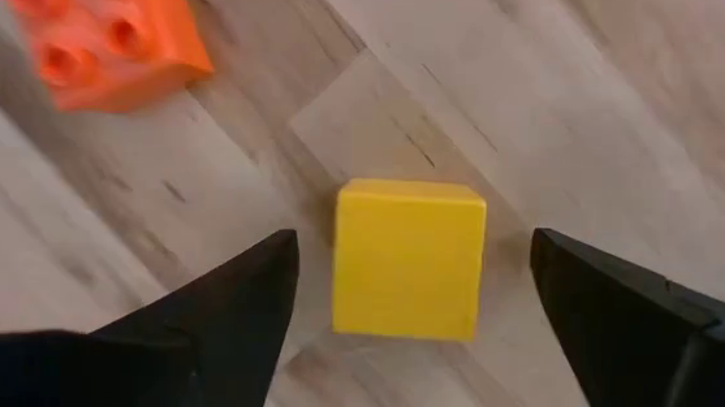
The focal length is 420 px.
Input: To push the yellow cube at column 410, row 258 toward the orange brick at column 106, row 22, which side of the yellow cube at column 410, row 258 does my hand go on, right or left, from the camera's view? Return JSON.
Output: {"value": "right"}
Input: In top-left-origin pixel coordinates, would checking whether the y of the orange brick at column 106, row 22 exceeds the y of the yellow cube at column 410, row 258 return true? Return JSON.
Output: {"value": "no"}
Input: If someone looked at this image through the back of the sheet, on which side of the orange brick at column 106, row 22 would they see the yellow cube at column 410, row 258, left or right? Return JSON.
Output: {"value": "left"}
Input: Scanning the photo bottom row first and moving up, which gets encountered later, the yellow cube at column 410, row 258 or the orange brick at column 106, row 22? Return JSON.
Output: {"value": "the orange brick"}
